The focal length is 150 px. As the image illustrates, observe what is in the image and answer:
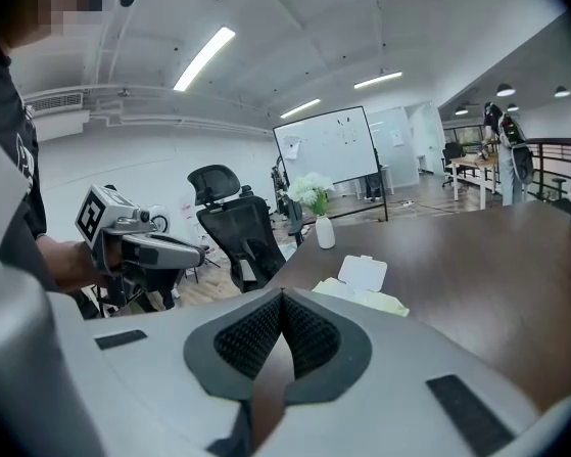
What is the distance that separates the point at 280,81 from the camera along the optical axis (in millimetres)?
3104

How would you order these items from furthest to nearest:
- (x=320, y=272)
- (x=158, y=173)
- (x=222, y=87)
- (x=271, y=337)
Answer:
(x=222, y=87)
(x=158, y=173)
(x=320, y=272)
(x=271, y=337)

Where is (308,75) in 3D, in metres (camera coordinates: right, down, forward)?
(0.654, -4.184, 3.039)

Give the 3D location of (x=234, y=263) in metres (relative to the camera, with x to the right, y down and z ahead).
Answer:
(-0.371, 0.257, 1.088)

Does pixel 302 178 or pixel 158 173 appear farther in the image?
pixel 158 173

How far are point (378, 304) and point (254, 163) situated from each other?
15.857 ft

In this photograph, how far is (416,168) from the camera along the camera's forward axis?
11.950ft

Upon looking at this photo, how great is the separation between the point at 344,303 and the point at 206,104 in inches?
174.14

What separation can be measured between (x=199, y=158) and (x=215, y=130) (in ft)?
3.285

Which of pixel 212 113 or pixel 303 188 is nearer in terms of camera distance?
pixel 303 188

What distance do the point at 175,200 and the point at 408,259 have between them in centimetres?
340.6

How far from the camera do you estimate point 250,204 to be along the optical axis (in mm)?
772

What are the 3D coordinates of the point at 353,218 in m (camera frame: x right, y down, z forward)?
(1.409, -0.197, 3.004)

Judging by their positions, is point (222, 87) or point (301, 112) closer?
point (222, 87)

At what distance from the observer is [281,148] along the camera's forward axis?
1.779 meters

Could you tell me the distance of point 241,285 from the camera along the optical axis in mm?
1054

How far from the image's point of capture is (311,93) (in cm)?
365.0

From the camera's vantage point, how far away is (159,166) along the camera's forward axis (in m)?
2.341

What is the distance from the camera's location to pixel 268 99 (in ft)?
12.899

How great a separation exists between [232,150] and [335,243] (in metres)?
4.195

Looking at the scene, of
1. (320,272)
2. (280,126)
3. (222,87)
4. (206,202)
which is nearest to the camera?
(320,272)

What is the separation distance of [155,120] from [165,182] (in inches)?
47.18

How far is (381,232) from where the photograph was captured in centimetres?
54.0
